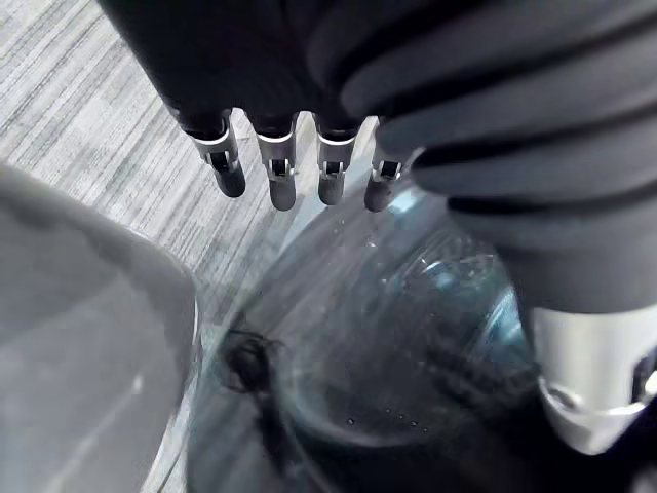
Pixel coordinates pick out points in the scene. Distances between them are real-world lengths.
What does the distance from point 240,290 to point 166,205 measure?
0.614 ft

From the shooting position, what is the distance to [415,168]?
2.87 inches

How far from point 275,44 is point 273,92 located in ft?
0.057

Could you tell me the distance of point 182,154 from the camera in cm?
53.7

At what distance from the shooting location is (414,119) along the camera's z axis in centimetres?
6.1

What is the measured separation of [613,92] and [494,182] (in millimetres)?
21

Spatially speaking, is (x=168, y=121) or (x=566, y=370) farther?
(x=168, y=121)

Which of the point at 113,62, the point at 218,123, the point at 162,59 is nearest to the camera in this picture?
the point at 162,59

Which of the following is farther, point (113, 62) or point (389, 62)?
point (113, 62)

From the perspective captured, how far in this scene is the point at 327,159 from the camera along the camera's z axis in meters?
0.154

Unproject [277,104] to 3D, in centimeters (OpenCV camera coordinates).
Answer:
(-1.6, -4.3, 8.7)

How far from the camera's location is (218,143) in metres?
0.129

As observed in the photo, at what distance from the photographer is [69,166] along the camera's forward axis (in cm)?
45.2

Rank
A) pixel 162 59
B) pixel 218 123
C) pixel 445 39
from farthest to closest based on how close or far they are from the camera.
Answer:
1. pixel 218 123
2. pixel 162 59
3. pixel 445 39

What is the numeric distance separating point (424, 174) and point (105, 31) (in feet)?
2.173

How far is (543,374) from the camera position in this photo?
9.0 cm

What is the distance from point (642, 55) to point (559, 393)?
0.088 m

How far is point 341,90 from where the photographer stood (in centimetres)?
6.9

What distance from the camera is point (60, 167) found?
447mm

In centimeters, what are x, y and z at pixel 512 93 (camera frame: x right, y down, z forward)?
(2.8, -2.6, 4.9)

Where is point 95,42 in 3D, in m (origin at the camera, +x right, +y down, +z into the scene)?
(-0.375, -0.333, 0.482)

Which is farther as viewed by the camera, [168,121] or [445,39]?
[168,121]
